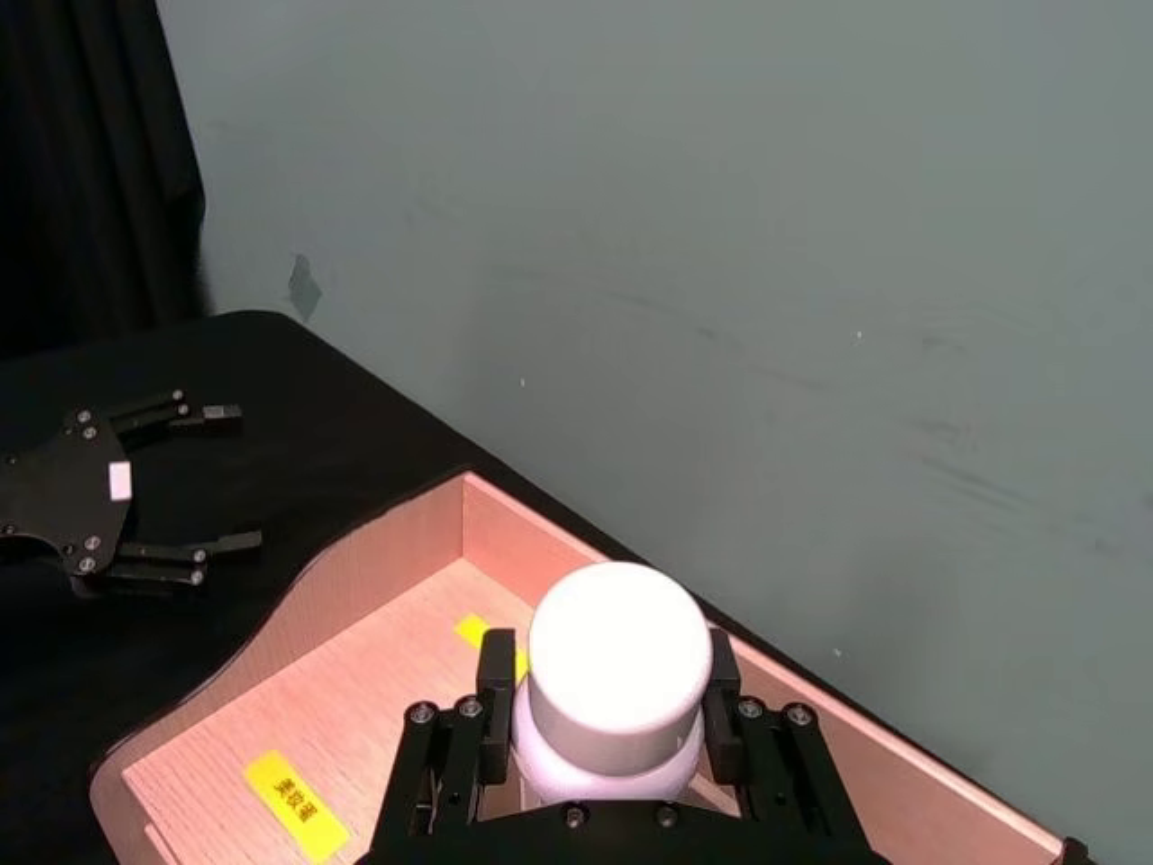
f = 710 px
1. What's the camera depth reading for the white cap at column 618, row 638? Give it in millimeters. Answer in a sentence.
Its depth is about 133 mm.
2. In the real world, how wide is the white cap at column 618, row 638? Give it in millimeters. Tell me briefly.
33 mm or so.
